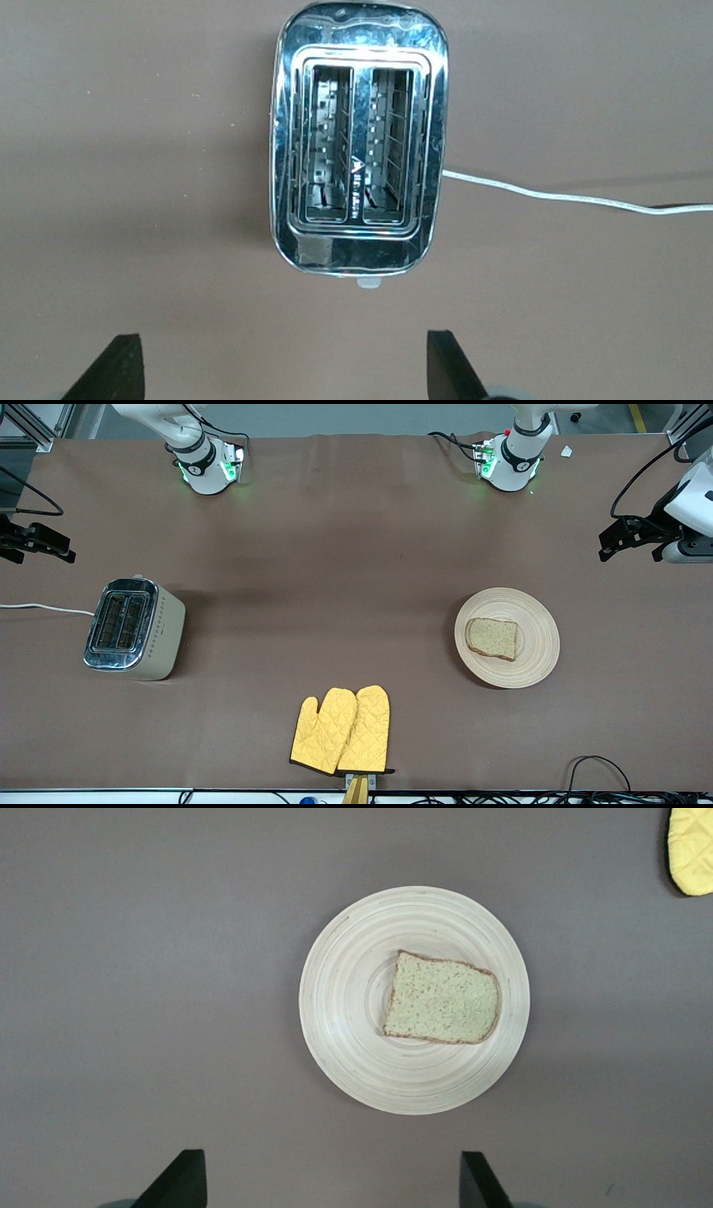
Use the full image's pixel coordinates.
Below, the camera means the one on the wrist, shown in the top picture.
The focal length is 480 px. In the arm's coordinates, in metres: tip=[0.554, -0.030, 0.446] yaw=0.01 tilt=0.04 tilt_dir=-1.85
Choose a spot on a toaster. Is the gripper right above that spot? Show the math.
Toaster: pixel (359, 153)
Where the gripper would land: (305, 184)
Offset right in the image ≈ 0.048 m
Offset up in the image ≈ 0.029 m
Image right, in the arm's axes = (cos(yaw), sin(yaw)) = (cos(0.01), sin(0.01)) = (1.000, 0.010)
Image up, in the arm's axes = (-sin(yaw), cos(yaw)) = (-0.010, 1.000)
Move = offset right × image right + offset up × image up = 0.048 × (1.000, 0.010) + 0.029 × (-0.010, 1.000) = (0.048, 0.029) m
Goal = tip + move = (0.554, -0.030) + (0.048, 0.029) = (0.602, -0.001) m
Distance to move = √(0.048² + 0.029²) = 0.056 m
Lined up (within 0.02 m)? 0.056 ≥ 0.02, so no
